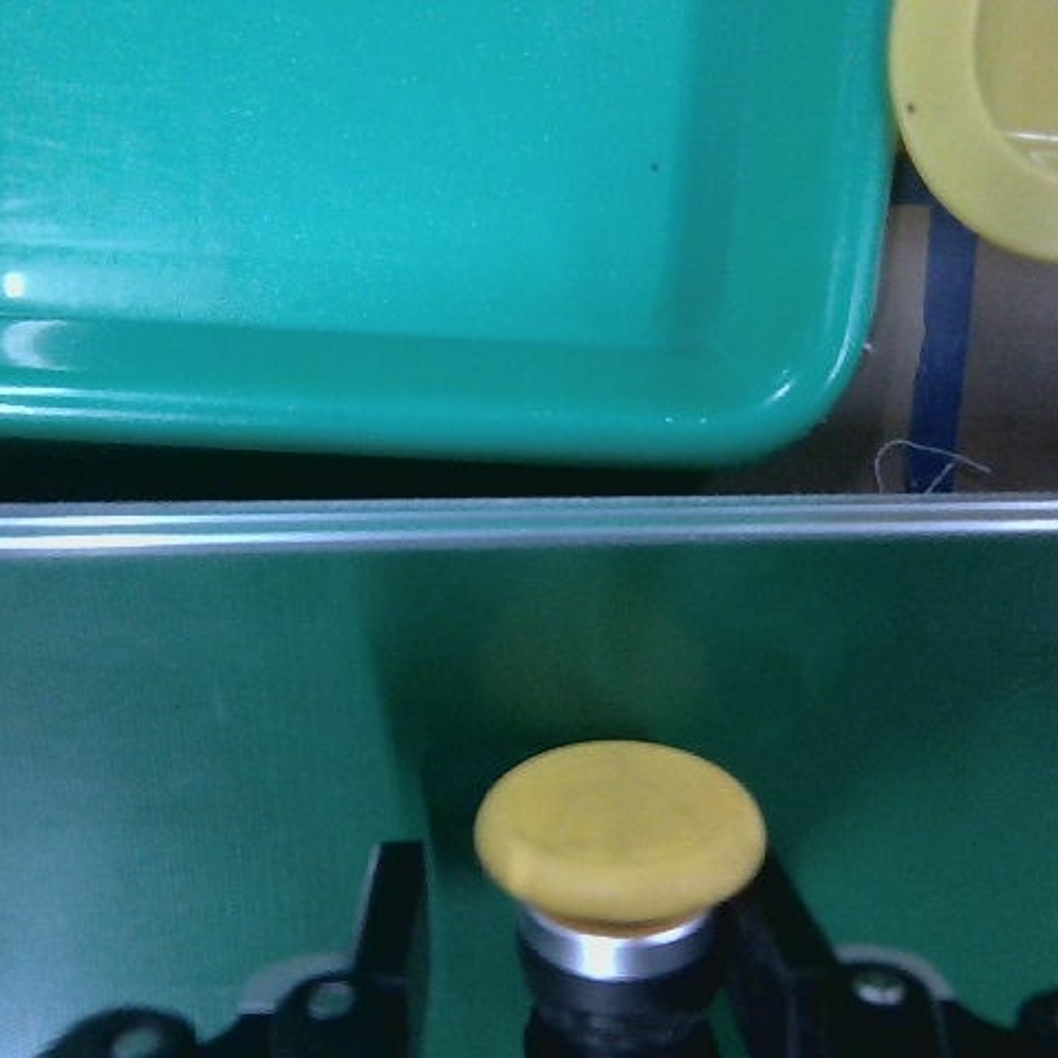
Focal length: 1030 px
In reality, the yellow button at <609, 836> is 3.8 centimetres wide.
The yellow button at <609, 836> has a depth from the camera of 13.2 centimetres.
